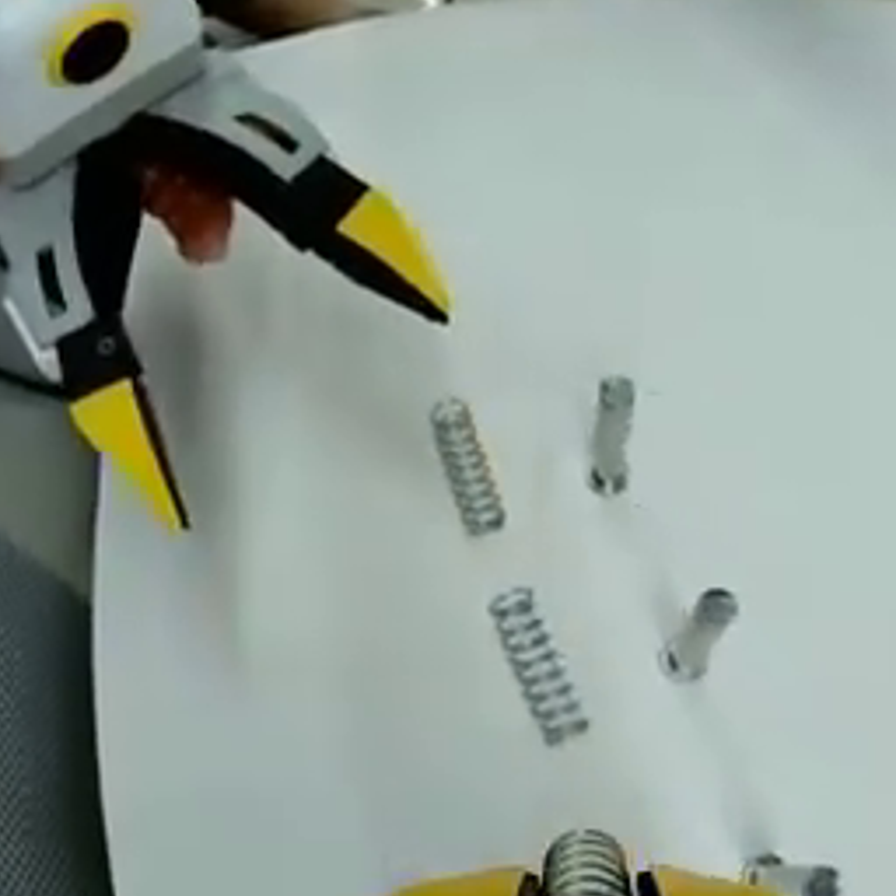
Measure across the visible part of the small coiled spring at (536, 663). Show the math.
Real size ≈ 5.3 cm
Edge pixels: (507, 594), (568, 736)
Apparent size = √((568 − 507)² + (736 − 594)²) = 155 px
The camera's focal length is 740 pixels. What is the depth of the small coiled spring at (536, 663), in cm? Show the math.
Distance from the camera = focal length × real size ÷ apparent size = 740 × 5.3 ÷ 155 = 25.3 cm
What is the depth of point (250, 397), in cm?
29.6
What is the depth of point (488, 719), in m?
0.242
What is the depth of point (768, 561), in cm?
26.4
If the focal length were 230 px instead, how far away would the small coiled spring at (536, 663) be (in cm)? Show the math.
Distance from the camera = focal length × real size ÷ apparent size = 230 × 5.3 ÷ 155 = 7.9 cm
